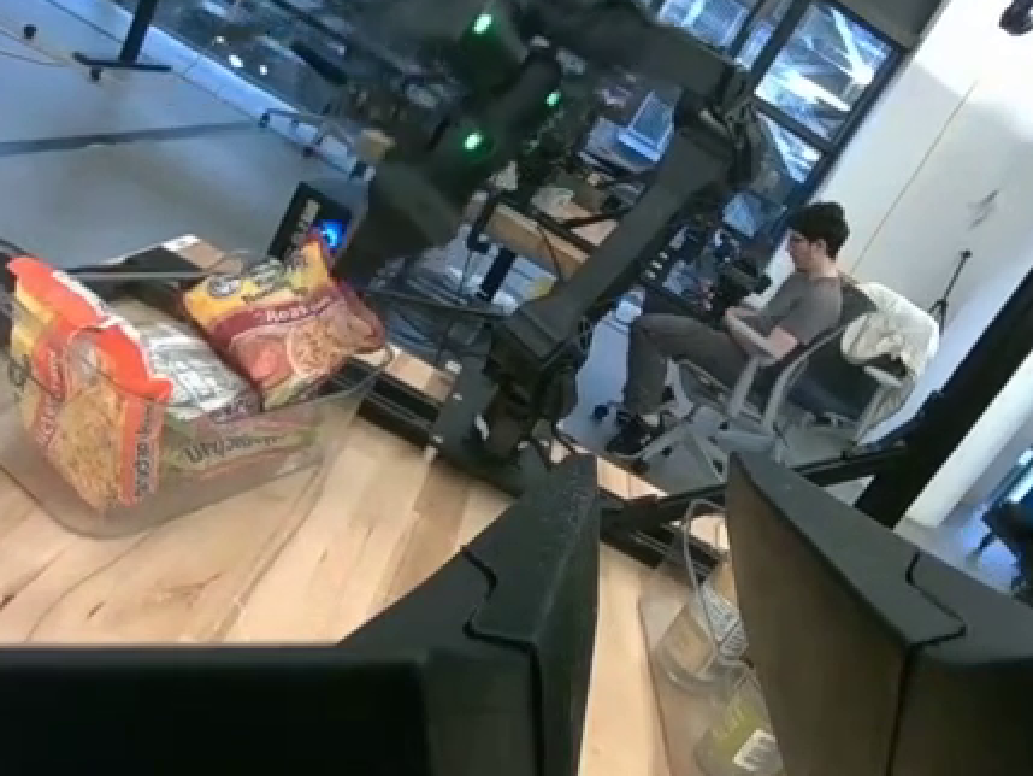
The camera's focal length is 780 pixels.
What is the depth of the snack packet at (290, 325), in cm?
56.7
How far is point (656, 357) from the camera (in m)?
2.411
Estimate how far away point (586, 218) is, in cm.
216.2
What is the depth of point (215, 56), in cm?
451.0
